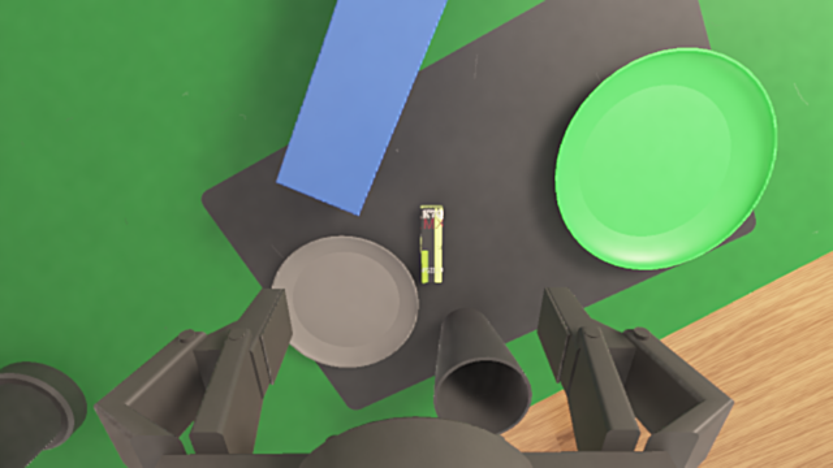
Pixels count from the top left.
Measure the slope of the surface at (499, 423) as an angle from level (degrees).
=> 83 degrees
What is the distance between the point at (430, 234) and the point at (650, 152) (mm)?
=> 192 mm
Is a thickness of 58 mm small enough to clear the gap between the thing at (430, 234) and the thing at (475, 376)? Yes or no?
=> No
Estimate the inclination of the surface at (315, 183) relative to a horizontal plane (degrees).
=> 0 degrees
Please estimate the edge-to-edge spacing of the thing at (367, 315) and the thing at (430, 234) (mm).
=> 6 mm
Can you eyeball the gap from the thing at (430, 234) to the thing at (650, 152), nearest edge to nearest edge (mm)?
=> 92 mm
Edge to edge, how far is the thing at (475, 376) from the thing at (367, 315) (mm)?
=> 24 mm
